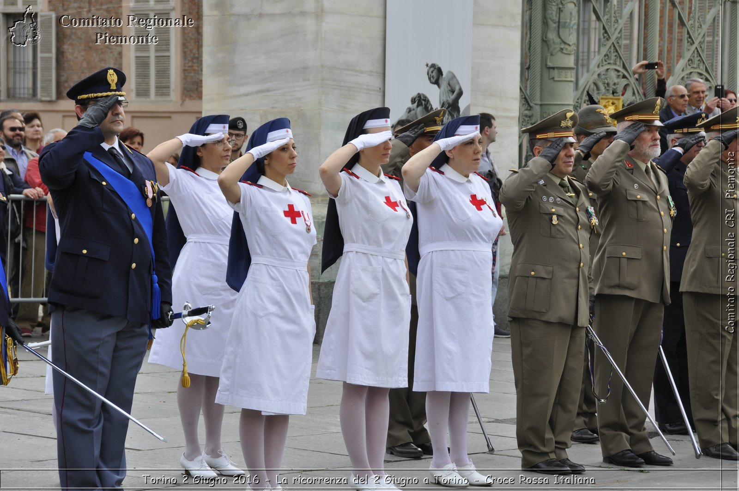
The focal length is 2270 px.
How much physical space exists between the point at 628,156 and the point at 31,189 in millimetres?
8587

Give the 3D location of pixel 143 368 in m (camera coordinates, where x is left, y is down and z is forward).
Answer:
(2.02, 1.10, 20.20)

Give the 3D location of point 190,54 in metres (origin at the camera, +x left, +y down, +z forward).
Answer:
(3.86, -4.12, 48.87)

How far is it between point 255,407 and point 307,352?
59 cm

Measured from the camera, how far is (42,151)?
10328mm

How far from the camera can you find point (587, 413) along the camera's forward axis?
15.5 meters

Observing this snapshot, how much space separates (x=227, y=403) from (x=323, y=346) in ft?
3.18

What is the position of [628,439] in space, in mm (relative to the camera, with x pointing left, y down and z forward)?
(-1575, 1183, 13789)

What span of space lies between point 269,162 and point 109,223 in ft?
3.71

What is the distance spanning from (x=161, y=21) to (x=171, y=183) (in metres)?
29.3

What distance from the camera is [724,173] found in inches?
591

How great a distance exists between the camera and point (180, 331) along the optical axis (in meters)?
12.5

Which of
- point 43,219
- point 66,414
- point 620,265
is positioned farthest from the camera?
point 43,219

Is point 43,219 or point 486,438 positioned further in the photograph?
point 43,219

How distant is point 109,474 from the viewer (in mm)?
10617

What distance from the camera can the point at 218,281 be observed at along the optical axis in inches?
494

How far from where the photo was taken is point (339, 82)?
22.6m

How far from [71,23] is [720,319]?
117ft

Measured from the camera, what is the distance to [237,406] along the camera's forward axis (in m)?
10.6

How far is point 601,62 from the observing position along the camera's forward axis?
29.2 m

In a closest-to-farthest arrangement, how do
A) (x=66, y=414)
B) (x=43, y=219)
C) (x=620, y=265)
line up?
(x=66, y=414) → (x=620, y=265) → (x=43, y=219)

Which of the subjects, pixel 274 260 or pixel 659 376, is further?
pixel 659 376

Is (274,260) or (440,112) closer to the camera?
(274,260)
